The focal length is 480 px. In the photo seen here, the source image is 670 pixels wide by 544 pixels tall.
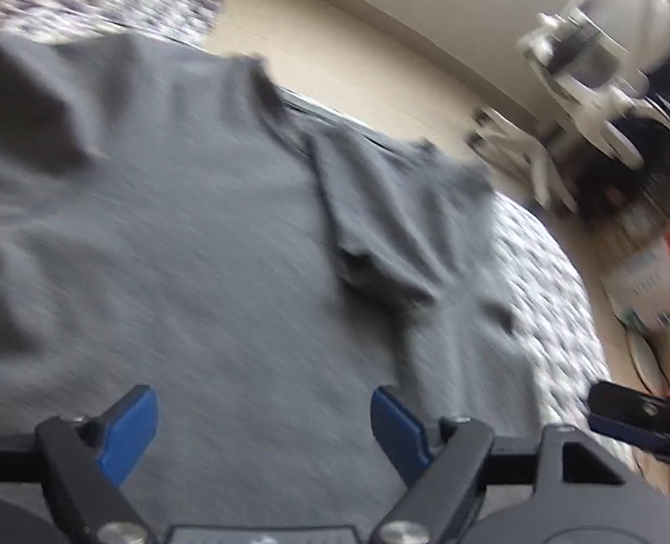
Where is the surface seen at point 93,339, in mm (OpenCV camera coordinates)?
(-94, 27, 171)

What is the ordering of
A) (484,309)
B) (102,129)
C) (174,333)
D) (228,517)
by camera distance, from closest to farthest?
(228,517), (174,333), (102,129), (484,309)

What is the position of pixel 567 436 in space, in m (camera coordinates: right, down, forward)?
(0.050, 0.034, 0.090)

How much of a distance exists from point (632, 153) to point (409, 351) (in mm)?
1688

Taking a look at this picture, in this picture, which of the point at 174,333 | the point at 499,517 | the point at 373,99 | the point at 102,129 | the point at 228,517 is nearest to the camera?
the point at 499,517

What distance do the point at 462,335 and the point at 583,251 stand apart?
1.796m

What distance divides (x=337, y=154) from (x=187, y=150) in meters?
0.110

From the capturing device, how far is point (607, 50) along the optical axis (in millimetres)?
1267

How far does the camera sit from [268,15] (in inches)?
58.38

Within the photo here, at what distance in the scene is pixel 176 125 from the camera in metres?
0.260

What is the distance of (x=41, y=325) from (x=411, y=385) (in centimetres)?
18.4

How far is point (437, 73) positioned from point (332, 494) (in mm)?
2168

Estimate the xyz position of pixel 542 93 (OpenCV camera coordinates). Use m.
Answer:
(1.093, -0.906, 2.205)

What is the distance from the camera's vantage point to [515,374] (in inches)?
11.95

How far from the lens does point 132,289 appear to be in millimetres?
194

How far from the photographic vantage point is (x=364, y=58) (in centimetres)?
168.5

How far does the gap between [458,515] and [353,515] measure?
138 millimetres

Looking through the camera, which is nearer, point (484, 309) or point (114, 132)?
point (114, 132)

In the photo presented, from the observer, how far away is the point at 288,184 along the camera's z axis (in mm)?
285

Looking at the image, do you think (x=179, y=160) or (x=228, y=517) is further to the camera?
(x=179, y=160)

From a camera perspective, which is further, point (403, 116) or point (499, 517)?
point (403, 116)

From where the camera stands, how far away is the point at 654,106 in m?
1.302

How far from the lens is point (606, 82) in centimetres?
135.3
